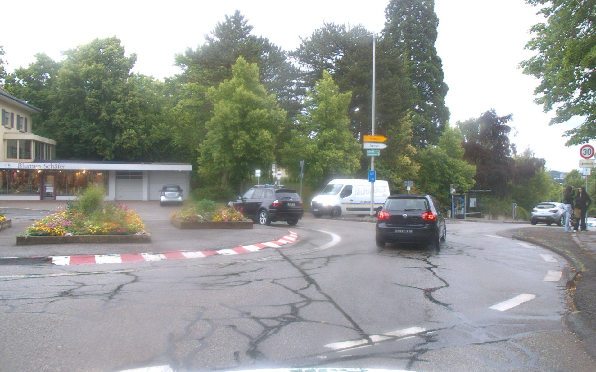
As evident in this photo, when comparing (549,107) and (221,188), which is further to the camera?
(221,188)

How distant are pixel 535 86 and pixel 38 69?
5830cm

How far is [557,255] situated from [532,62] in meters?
5.26

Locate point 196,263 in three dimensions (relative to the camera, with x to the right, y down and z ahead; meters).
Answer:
(-2.21, 1.59, 10.37)

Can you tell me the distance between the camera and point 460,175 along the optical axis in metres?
49.4

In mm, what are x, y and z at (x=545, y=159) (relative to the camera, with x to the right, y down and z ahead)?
(28400, -2596, 58722)

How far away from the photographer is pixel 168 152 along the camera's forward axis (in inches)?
2347

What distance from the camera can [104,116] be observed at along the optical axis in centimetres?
5529

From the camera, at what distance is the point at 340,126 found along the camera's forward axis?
134ft

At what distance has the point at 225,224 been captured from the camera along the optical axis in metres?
17.3

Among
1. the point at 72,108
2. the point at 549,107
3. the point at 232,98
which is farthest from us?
the point at 72,108

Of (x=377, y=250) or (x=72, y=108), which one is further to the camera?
(x=72, y=108)

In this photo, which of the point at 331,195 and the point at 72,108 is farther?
the point at 72,108

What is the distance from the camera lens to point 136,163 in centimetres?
5039

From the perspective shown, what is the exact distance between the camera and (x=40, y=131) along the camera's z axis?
5737 centimetres

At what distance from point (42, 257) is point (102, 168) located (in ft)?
112

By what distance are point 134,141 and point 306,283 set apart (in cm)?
5196

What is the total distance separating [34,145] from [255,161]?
2357 centimetres

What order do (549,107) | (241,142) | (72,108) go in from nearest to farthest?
(549,107) < (241,142) < (72,108)

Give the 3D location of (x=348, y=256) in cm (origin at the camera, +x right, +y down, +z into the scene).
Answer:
(108, 166, 1188)

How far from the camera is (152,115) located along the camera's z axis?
214 ft

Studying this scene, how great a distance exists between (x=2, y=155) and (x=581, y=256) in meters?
49.4

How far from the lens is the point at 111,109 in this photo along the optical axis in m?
56.6
